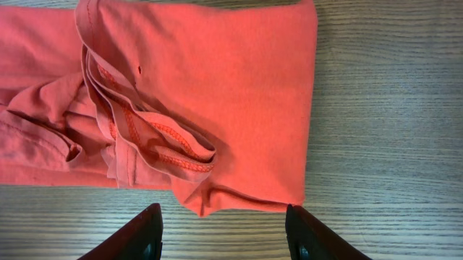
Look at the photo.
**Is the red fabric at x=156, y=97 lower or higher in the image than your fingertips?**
higher

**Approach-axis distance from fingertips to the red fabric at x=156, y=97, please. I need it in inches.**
3.7

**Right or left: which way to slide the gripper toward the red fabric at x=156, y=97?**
left

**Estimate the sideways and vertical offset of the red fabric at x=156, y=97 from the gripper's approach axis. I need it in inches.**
left by 2.1; up by 0.8

